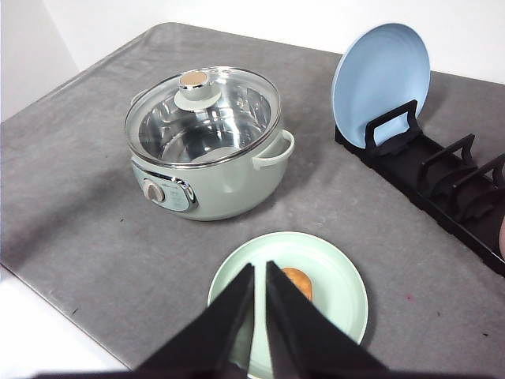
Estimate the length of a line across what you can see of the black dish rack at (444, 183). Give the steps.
Actual size: about 13.3 cm
Edges: (416, 206), (474, 136)
Size in the image = sqrt((474 - 416)^2 + (206 - 136)^2) = 91 px
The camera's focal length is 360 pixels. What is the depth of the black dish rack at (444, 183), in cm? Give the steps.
Distance = focal length * actual size / size in the image = 360 * 13.3 / 91 = 52.6 cm
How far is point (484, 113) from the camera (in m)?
0.673
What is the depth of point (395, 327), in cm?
43.7
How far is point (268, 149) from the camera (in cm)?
50.2
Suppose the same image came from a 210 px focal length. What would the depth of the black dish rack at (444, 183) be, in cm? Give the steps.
Distance = focal length * actual size / size in the image = 210 * 13.3 / 91 = 30.7 cm
